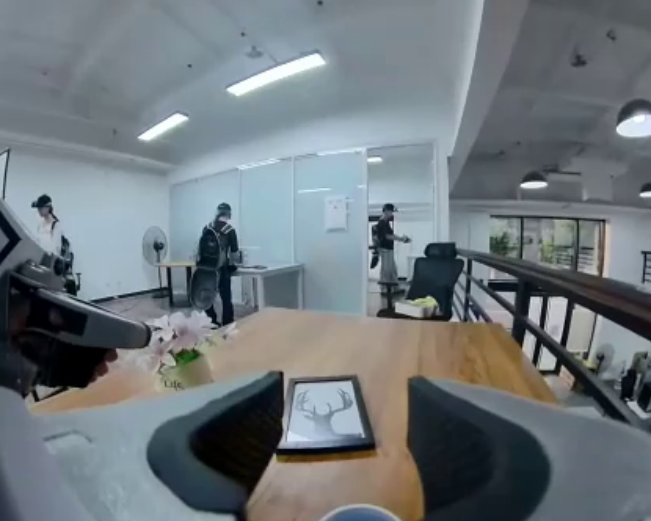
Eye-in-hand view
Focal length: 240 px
Input: Ranking the spot at [146, 298] and the spot at [440, 184] by distance from the camera, which comes out farther?
Output: the spot at [146, 298]
Input: Checking: how far is the spot at [440, 184] from the spot at [146, 298], in centimetres?
Output: about 559 cm
Input: The spot at [433, 212] or the spot at [322, 422], farther from camera?
Output: the spot at [433, 212]
Input: What distance separates the spot at [322, 422] from the spot at [203, 256], in centimetres?
Output: about 256 cm
